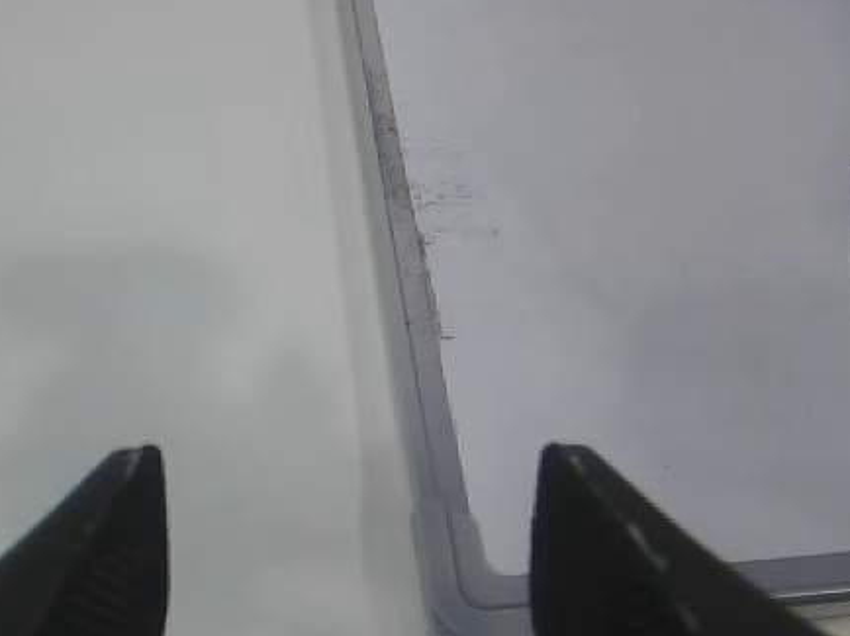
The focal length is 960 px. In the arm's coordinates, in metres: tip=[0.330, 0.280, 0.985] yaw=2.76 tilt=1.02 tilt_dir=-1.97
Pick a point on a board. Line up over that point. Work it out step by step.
Board: at (672, 112)
Going straight down, the gripper lands: below the picture
Offset right in the picture ≈ 0.155 m
Offset up in the picture ≈ 0.271 m
Picture right, in the arm's axes = (cos(yaw), sin(yaw)) = (cos(2.76), sin(2.76)) = (-0.928, 0.372)
Picture up, in the arm's axes = (-sin(yaw), cos(yaw)) = (-0.372, -0.928)
Move = offset right × picture right + offset up × picture up = 0.155 × (-0.928, 0.372) + 0.271 × (-0.372, -0.928) = (-0.245, -0.194) m
New position = tip + move = (0.330, 0.280) + (-0.245, -0.194) = (0.085, 0.086) m
Distance to move = √((-0.245)² + (-0.194)²) = 0.313 m
Lined up already (within 0.02 m)? 0.313 ≥ 0.02, so no
